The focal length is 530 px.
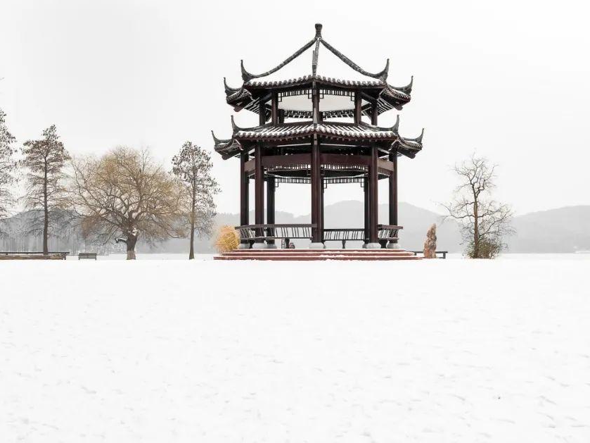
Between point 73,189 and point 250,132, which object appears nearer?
point 250,132

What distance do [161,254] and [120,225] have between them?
2038 cm

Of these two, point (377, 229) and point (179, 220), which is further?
point (179, 220)

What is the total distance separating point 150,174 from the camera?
4260 centimetres

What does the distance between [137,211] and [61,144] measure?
8954mm

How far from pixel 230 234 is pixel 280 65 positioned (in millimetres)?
20073

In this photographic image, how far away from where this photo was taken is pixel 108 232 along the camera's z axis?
42672 mm

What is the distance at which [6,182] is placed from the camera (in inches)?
1731

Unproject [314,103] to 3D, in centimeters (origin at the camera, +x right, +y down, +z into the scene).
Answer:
(84, -500, 2249)

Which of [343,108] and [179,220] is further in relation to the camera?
[179,220]

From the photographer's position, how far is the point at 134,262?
24.1 meters

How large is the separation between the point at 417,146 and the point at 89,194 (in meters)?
28.4

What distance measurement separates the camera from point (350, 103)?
25.7 m

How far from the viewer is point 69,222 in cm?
4427

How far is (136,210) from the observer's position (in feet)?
138

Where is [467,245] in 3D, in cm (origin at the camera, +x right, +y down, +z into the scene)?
(1193, 166, 3623)

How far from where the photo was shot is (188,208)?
143 ft

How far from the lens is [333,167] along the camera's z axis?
2274 cm

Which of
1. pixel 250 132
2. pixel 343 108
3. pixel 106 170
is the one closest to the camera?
pixel 250 132

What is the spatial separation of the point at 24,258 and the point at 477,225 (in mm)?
31426

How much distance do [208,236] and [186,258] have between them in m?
3.59

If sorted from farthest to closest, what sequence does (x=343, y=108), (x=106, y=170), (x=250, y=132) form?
(x=106, y=170), (x=343, y=108), (x=250, y=132)

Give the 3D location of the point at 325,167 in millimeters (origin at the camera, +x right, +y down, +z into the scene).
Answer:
(1345, -2340, 22933)
